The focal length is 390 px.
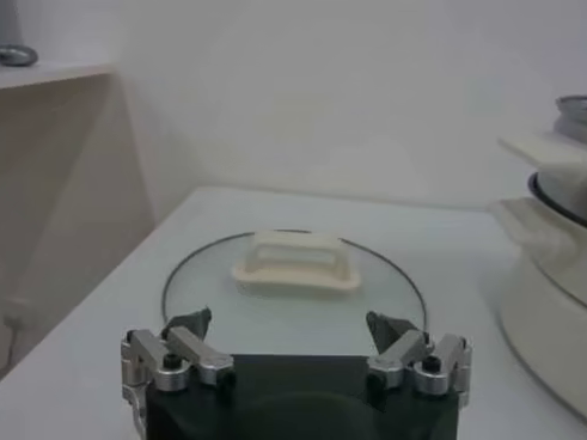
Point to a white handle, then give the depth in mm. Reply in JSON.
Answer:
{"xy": [295, 262], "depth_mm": 410}

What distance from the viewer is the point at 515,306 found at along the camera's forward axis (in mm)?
374

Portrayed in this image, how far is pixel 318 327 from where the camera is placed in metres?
0.395

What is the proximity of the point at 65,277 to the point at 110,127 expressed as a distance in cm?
39.4

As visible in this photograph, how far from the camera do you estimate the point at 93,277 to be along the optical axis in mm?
867

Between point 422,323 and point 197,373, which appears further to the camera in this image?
point 422,323

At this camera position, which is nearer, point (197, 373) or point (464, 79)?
point (197, 373)

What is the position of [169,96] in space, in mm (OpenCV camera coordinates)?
(-219, -217, 682)

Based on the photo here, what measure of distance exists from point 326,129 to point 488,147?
261 millimetres

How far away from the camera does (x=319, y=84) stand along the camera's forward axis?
2.106ft

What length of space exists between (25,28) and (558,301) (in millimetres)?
864

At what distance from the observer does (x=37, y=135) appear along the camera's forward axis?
2.446 ft

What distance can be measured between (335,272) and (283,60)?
0.387 metres

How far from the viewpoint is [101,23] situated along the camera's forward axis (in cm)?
64.8

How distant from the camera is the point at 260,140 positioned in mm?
691

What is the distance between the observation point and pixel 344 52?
2.031 feet

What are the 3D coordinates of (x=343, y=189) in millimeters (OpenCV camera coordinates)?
(88, -53, 701)
